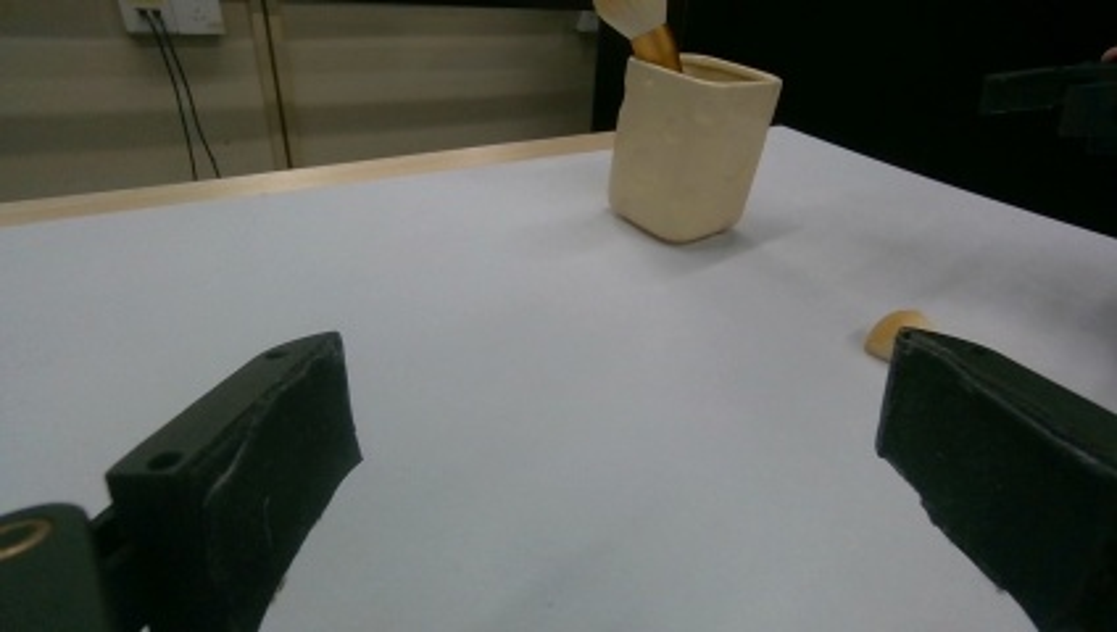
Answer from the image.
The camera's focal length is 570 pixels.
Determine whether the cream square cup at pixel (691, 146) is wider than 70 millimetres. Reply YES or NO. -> YES
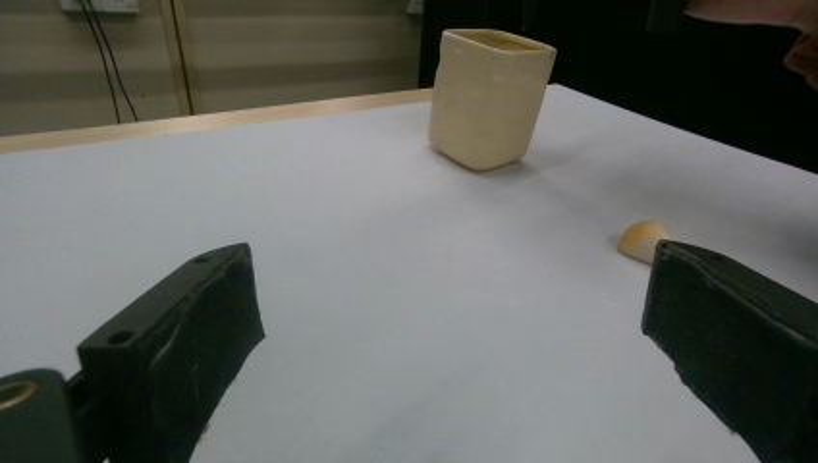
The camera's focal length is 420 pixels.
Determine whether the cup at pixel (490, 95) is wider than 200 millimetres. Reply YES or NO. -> NO
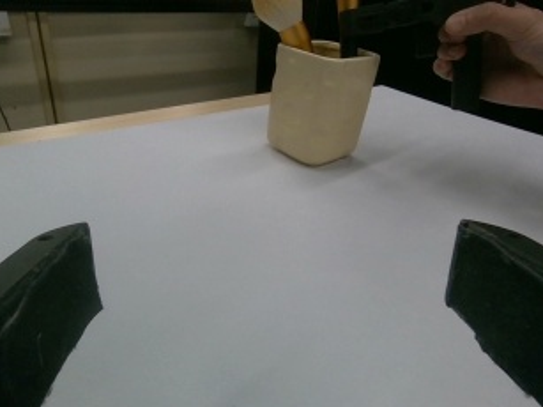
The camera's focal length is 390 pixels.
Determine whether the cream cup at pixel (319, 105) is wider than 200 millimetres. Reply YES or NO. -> NO
